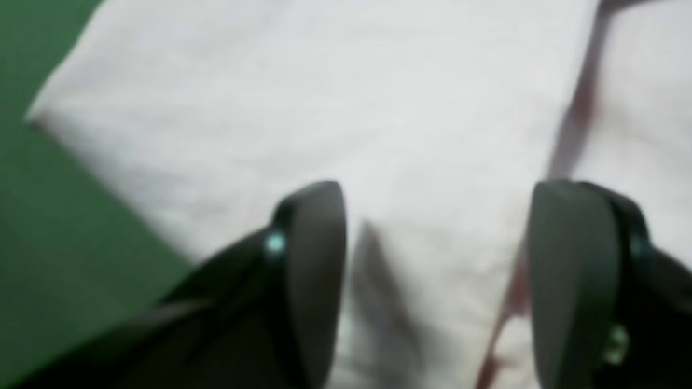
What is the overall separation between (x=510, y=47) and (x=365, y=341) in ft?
0.307

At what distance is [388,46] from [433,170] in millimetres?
43

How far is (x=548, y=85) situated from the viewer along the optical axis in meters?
0.132

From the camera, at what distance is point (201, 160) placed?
187 mm

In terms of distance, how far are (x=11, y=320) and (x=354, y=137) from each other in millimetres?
169

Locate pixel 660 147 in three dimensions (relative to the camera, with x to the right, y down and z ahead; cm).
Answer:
(7.8, -1.2, 11.6)

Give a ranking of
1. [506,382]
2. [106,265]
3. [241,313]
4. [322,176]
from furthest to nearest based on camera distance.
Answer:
[106,265] → [322,176] → [506,382] → [241,313]

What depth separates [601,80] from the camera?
4.94 inches

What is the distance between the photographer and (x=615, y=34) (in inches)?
4.93

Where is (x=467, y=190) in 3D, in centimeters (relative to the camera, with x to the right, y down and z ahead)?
(3.3, -0.1, 13.5)

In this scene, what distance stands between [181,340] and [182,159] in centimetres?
12.7

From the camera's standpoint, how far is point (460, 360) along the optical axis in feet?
0.435

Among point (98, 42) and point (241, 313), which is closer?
point (241, 313)

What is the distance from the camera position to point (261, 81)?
0.183m

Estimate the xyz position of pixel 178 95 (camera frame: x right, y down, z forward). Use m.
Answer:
(-0.057, -0.034, 0.197)

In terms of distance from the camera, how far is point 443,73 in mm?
149

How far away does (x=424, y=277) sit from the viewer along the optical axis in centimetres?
13.9

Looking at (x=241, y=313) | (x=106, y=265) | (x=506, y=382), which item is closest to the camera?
(x=241, y=313)

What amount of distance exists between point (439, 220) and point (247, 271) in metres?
0.064

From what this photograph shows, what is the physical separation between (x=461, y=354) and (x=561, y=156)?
60 millimetres

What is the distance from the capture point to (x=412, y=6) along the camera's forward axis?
157mm

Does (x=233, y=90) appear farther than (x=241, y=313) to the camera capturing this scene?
Yes
